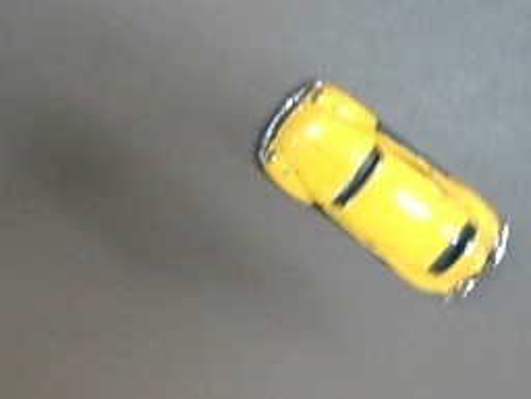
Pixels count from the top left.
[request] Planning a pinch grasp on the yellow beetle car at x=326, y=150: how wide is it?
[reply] Width-wise, the yellow beetle car at x=326, y=150 comes in at 4.2 centimetres.
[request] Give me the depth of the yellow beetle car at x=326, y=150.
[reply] The yellow beetle car at x=326, y=150 lies at roughly 30.9 centimetres from the camera.
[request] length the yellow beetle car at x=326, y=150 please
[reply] From one end to the other, the yellow beetle car at x=326, y=150 is roughly 10.7 centimetres.
